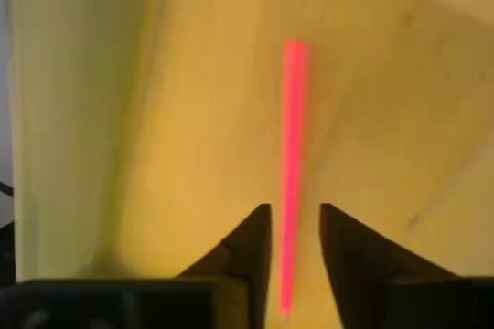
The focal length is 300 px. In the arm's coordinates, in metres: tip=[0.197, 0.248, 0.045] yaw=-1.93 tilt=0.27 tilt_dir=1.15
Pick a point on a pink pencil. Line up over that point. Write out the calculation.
Pink pencil: pixel (291, 137)
Going straight down, the gripper lands at: (316, 170)
Offset right in the image ≈ -0.014 m
Offset up in the image ≈ 0.017 m
Image right, in the arm's axes = (cos(yaw), sin(yaw)) = (cos(-1.93), sin(-1.93)) = (-0.352, -0.936)
Image up, in the arm's axes = (-sin(yaw), cos(yaw)) = (0.936, -0.352)
Move = offset right × image right + offset up × image up = -0.014 × (-0.352, -0.936) + 0.017 × (0.936, -0.352) = (0.021, 0.007) m
Goal = tip + move = (0.197, 0.248) + (0.021, 0.007) = (0.218, 0.255) m
Distance to move = √(0.021² + 0.007²) = 0.022 m
Lined up already (within 0.02 m)? 0.022 ≥ 0.02, so no
